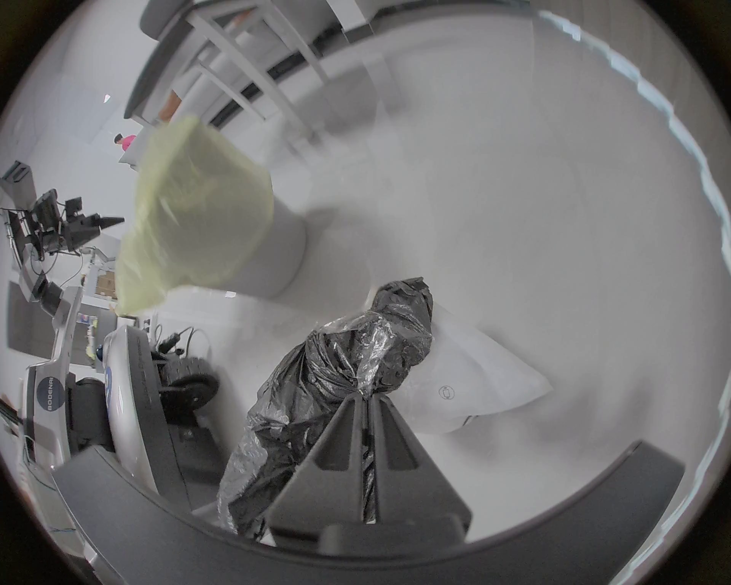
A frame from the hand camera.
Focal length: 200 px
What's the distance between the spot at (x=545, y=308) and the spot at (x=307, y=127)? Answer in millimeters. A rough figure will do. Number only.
661

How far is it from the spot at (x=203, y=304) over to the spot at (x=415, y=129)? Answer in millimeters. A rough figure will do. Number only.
675

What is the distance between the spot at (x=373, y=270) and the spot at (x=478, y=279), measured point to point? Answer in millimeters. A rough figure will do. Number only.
138

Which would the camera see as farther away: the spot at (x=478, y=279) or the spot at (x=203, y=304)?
spot at (x=203, y=304)

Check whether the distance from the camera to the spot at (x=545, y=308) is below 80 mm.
nope

